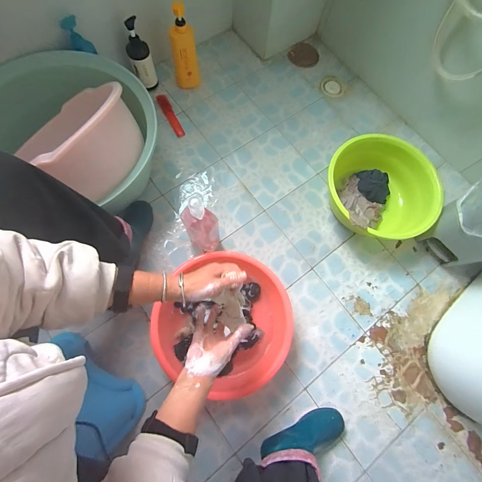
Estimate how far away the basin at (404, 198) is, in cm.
84.5
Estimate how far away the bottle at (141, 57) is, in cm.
88.1
